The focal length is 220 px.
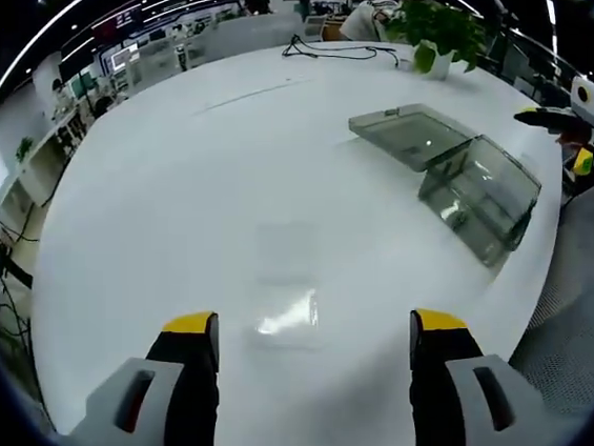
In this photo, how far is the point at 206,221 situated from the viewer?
0.207 metres

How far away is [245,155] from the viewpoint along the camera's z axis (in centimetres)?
26.5

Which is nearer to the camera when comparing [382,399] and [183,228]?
[382,399]

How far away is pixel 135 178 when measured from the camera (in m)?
0.265

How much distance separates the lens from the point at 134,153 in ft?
1.027

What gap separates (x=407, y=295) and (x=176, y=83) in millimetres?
867

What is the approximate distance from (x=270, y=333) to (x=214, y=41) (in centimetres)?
136.6

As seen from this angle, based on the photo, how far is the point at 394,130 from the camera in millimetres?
239

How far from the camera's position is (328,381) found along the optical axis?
0.394 feet

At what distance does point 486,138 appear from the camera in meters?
0.205

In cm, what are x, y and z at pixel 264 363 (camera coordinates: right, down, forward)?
(-2.4, 9.7, 13.0)

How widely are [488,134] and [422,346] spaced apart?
1.512 feet

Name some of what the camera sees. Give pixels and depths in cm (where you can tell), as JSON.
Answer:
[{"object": "clear divider", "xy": [286, 317]}, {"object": "box", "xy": [480, 187], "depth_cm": 20.9}]

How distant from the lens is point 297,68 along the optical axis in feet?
1.651

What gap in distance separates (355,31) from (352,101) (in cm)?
138.9

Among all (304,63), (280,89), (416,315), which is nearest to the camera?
(416,315)

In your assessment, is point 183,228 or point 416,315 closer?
point 416,315

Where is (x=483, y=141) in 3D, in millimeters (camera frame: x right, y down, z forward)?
(252, -111, 208)
